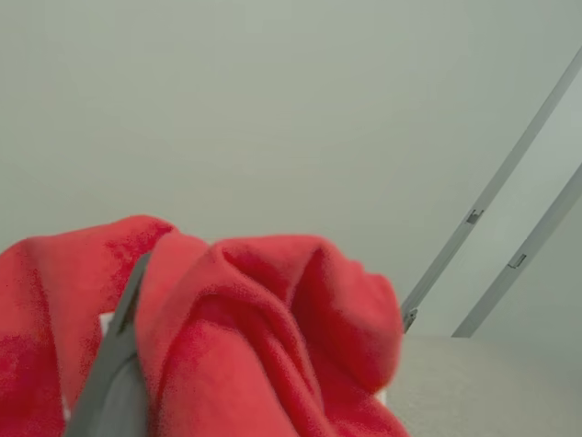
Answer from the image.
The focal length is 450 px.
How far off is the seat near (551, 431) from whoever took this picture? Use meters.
About 0.531 meters from the camera.
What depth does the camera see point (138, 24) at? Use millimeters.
Roughly 481 millimeters from the viewpoint.
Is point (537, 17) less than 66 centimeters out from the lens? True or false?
false
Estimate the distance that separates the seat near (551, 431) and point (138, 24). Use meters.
Around 0.617 meters, point to point.
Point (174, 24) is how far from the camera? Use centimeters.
About 50.8 centimeters from the camera.
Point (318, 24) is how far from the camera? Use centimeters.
It's roughly 63.6 centimeters from the lens.
